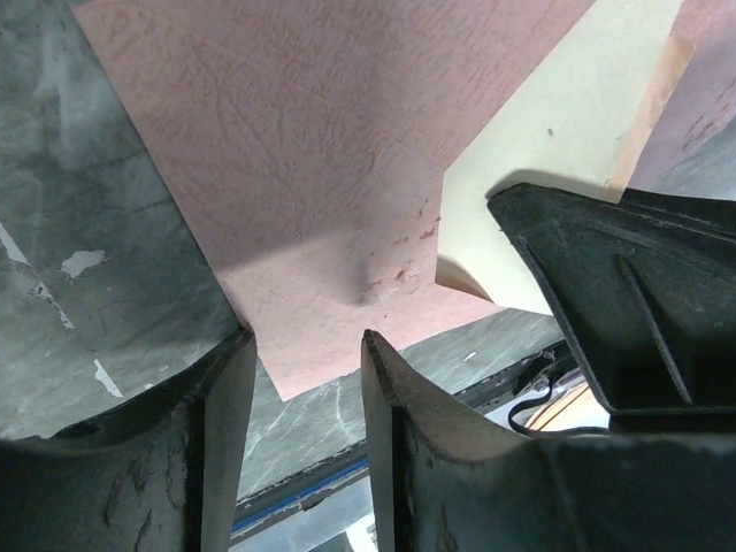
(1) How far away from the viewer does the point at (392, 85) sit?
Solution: 0.098m
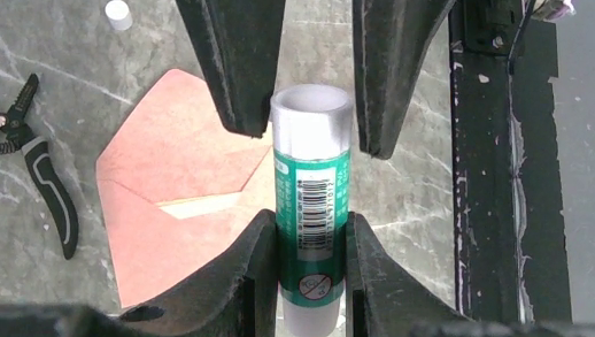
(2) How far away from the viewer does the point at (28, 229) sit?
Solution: 0.424m
